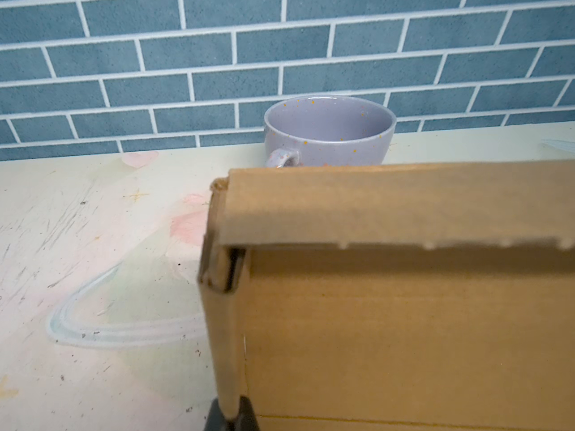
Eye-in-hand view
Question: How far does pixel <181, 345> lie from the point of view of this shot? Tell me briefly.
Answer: It's about 19.2 cm away.

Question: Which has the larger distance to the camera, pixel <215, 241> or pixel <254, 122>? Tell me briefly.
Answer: Pixel <254, 122> is more distant.

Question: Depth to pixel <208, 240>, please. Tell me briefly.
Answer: I'd estimate 6.7 cm.

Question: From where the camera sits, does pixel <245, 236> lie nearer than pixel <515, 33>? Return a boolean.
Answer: True

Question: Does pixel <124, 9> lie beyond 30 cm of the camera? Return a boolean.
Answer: True

